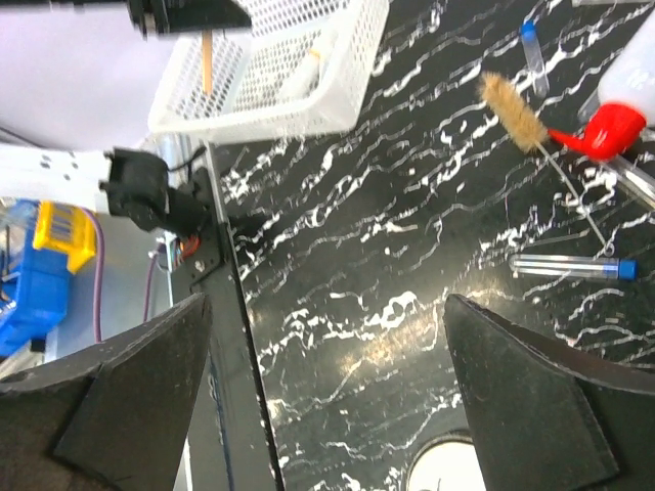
| the tan bristle brush at 519,120 horizontal side vs hand | Right. |
| claw tip to the red cap distance | 27.3 centimetres. |
| camera-to-tan bristle brush at 519,120 distance | 35.9 centimetres. |
